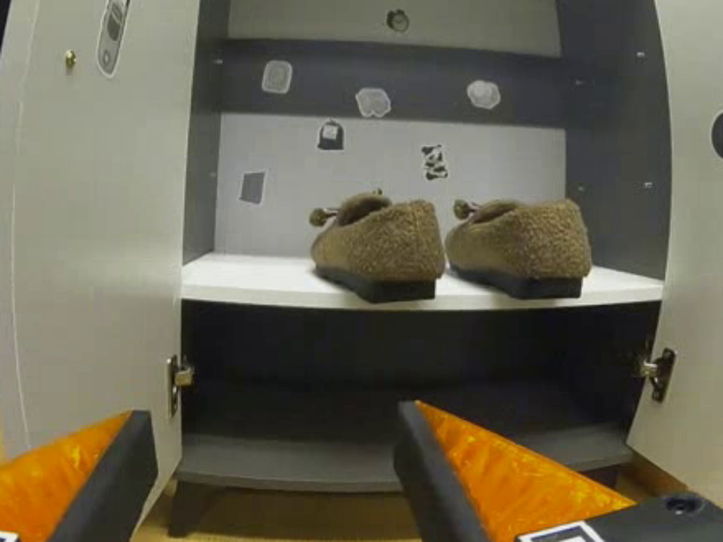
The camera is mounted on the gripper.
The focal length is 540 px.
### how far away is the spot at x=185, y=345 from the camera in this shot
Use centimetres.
47.6 cm

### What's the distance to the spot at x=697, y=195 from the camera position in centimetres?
41.6 cm

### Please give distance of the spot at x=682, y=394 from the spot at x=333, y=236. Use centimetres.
38.8 cm

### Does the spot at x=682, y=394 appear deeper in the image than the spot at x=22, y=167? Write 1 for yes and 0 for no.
1

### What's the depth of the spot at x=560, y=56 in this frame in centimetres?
68.6 cm

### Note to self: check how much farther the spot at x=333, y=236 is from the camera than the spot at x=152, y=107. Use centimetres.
16.5 cm

